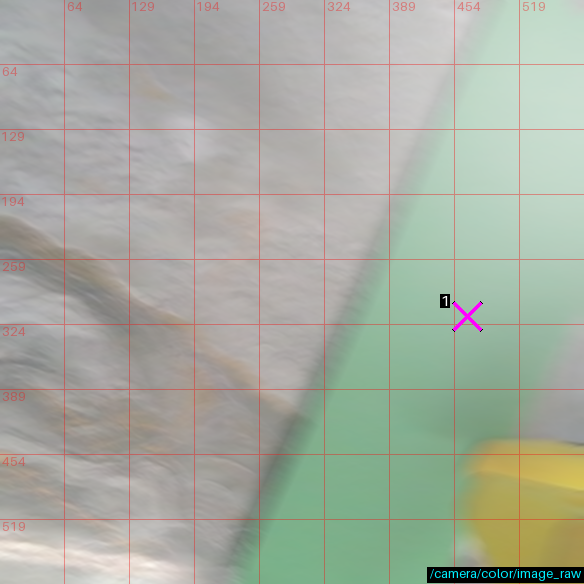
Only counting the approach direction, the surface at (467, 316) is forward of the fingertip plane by 101 mm.
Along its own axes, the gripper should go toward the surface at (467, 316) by 65 mm right and 1 mm up.
